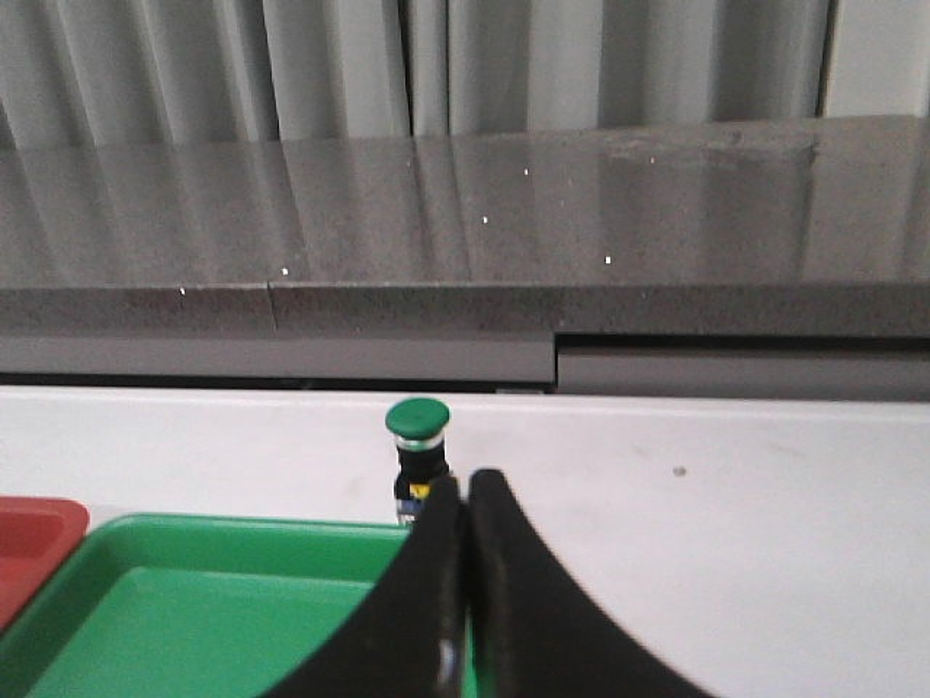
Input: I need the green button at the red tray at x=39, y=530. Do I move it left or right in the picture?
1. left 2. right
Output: 1
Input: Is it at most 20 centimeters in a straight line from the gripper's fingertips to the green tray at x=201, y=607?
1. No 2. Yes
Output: 1
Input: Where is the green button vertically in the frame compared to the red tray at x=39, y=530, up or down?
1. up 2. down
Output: 1
